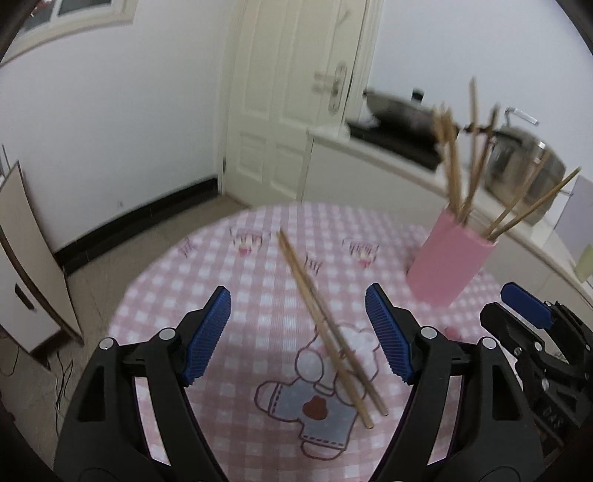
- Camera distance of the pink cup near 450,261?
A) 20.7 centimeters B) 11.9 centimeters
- A
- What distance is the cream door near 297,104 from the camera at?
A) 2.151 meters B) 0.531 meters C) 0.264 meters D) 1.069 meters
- D
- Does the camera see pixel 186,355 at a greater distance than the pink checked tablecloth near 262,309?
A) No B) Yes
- A
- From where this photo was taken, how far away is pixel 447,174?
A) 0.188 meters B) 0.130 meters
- A
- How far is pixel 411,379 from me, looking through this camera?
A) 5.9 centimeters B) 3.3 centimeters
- A
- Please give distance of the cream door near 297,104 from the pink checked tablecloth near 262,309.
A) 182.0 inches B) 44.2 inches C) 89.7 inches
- B
